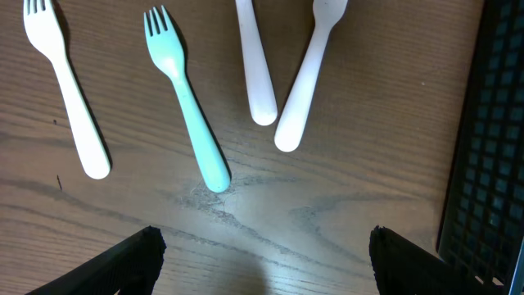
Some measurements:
Which side of the white handle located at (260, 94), left or right as the camera sees it, would you poke so that it slides closer to the teal fork located at (164, 46)?

right

If the white handle were shoved sideways into the white fork located at (41, 23), which side of the white handle would take the hit, right or left, as the camera sees it?

left

An instruction says 'move ___ from the teal fork located at (164, 46) to reach the white fork located at (41, 23)' in the camera's view. Which word would make it wrong, right or left?

right

If the items were listed from top to bottom as they appear in the image, would the white handle come before the teal fork located at (164, 46)?

no

